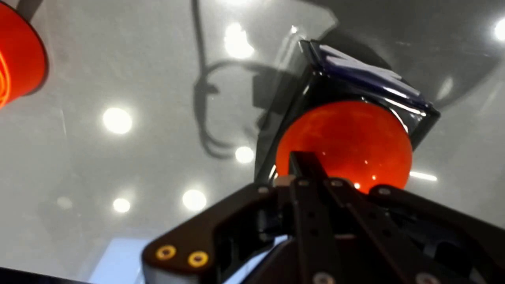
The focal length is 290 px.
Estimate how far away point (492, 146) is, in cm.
28.2
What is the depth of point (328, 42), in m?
0.24
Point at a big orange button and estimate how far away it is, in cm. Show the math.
Location: (345, 136)
Opposite edges: (285, 131), (412, 157)
Span in pixels = √((412 - 285)² + (157 - 131)²) = 130 px
Physical span ≈ 7.7 cm
Depth = focal length × physical span / span in pixels = 290 × 7.7 / 130 = 17.2 cm
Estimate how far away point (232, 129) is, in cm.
29.2
